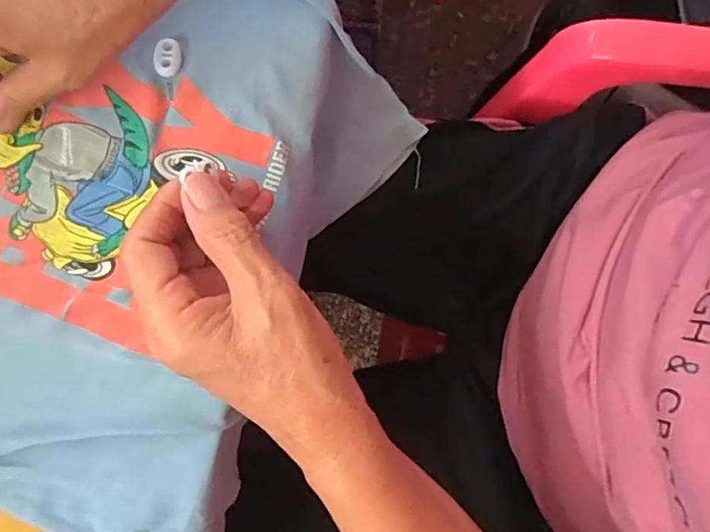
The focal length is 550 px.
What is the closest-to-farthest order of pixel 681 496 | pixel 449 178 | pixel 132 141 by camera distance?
pixel 681 496 → pixel 132 141 → pixel 449 178

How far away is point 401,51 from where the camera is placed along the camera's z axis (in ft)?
2.92

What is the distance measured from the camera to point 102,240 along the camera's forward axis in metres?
0.27

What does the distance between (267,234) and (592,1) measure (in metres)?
0.55

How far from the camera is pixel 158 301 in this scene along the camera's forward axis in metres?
0.21

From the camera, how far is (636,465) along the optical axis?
12.18 inches

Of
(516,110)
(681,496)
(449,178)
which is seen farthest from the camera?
(516,110)

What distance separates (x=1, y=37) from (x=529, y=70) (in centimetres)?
37.7

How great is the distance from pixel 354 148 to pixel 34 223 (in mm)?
195

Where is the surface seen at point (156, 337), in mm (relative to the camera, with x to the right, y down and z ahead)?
(-79, 28, 210)

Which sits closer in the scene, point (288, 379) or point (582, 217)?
point (288, 379)

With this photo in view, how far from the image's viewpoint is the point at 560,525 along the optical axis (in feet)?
1.21

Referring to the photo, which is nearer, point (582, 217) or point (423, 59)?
point (582, 217)

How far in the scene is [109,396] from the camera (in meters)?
0.26

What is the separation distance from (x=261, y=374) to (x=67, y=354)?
0.12 meters

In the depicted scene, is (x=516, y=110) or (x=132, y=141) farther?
(x=516, y=110)

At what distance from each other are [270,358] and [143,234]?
73mm

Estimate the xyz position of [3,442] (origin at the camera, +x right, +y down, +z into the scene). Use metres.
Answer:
(-0.170, 0.086, 0.249)

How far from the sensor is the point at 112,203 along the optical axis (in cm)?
27.9

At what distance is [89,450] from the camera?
0.26 meters

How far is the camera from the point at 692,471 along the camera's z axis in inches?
9.63

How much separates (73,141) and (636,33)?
0.38 m

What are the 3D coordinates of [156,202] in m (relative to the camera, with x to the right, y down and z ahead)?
(-0.084, -0.027, 0.222)
